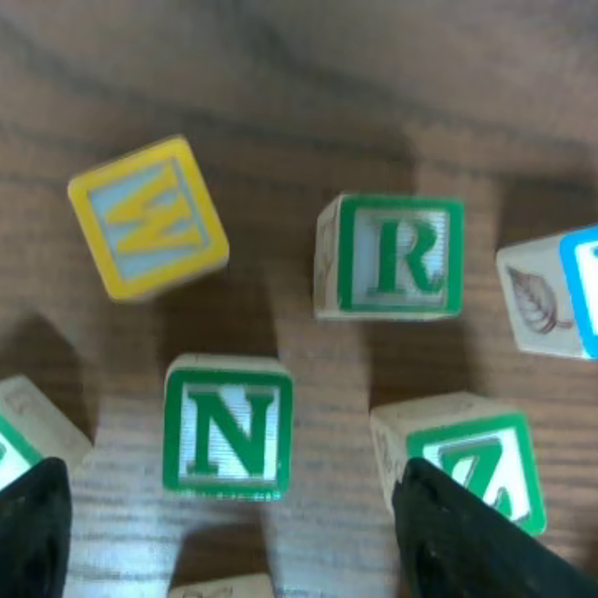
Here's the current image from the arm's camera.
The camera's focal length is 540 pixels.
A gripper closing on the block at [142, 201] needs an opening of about 1.2 inches.
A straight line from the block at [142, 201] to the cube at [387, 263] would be 2.3 inches long.
